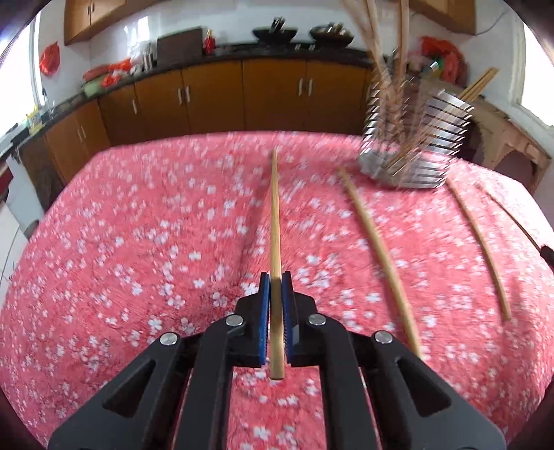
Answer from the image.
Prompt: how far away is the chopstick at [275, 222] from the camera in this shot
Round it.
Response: 16 cm

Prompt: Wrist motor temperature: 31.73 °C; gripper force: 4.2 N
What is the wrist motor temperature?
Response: 31.73 °C

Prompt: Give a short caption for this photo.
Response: Gripper over wooden sticks on a floral table

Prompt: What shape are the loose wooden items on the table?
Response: Long, thin and straight

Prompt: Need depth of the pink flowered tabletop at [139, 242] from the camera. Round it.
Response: 17 cm

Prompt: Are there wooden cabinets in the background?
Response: Yes, there are wooden cabinets along the back of the room.

